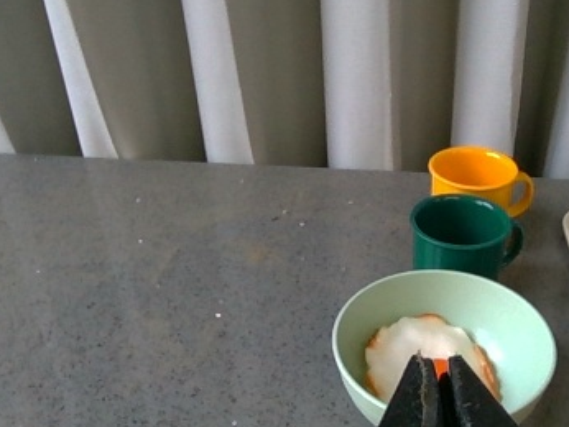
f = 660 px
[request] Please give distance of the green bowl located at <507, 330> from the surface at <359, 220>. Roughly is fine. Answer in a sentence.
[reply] It's about 0.22 metres.
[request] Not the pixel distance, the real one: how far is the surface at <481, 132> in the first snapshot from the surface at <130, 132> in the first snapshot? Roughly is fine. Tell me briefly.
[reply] Close to 0.36 metres.
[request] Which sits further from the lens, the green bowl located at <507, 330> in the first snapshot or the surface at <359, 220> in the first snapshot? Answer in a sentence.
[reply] The surface at <359, 220> in the first snapshot is more distant.
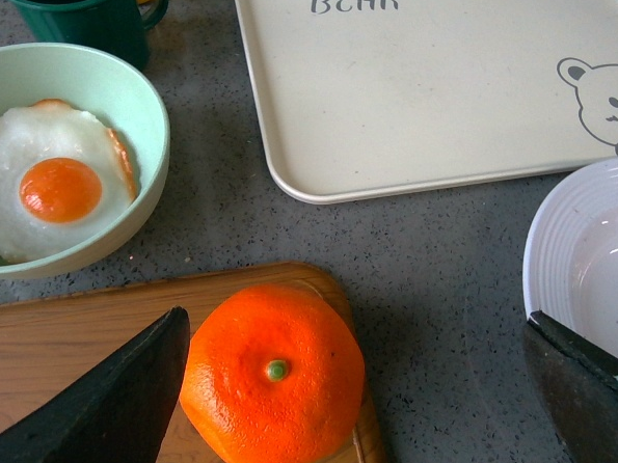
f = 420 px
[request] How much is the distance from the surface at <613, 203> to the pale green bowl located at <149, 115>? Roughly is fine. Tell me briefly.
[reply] Approximately 0.28 metres.
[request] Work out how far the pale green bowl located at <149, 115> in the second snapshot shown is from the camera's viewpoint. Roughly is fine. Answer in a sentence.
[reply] The pale green bowl located at <149, 115> in the second snapshot shown sits about 0.23 metres away.
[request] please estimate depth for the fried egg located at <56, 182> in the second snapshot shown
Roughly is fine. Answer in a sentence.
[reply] The camera is 0.22 metres from the fried egg located at <56, 182> in the second snapshot shown.
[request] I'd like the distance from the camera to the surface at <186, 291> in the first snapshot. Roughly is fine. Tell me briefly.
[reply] Looks like 0.52 metres.
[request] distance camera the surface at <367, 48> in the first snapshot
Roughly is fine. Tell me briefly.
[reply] Around 0.60 metres.
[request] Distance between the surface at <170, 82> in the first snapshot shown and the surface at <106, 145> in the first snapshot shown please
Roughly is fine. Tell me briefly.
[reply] Roughly 0.09 metres.
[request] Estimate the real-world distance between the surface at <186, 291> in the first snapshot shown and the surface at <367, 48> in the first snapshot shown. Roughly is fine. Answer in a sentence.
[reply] I'd say 0.27 metres.
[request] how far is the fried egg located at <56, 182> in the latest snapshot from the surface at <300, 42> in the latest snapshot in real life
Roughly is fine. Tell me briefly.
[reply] Estimated: 0.21 metres.
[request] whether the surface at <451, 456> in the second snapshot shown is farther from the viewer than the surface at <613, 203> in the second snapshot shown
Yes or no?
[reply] no
